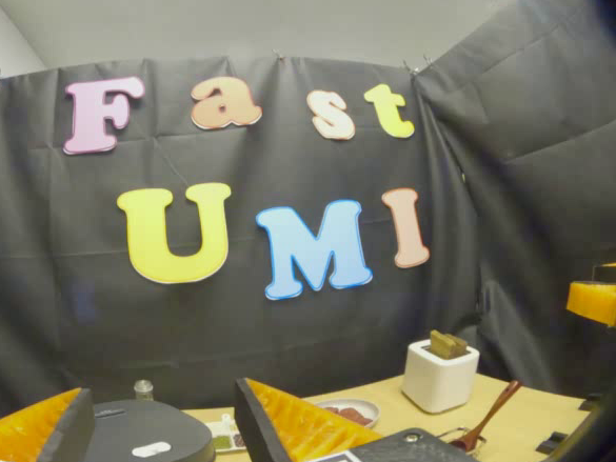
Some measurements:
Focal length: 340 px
### What's the camera depth reading for the surface at 4,303?
[A] 0.724 meters
[B] 0.361 meters
A

### What is the distance between the camera and the surface at 157,267?
[A] 1.648 meters
[B] 0.948 meters
B

### How far is the surface at 152,1 from me, looking through this camera?
[A] 2.216 meters
[B] 1.081 meters
A

